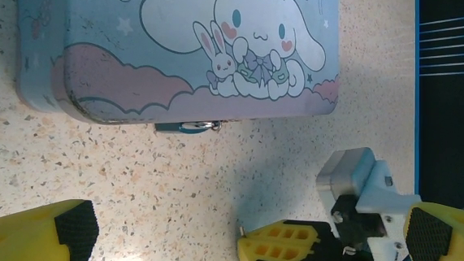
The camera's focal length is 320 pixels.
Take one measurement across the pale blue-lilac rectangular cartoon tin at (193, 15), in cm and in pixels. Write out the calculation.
Physical size ≈ 18.1 cm
Edges: (19, 15), (337, 15)
Apparent size = 337 − 19 = 318 px
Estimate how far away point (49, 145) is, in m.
0.155
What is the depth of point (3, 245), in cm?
6.5
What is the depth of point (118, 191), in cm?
18.0
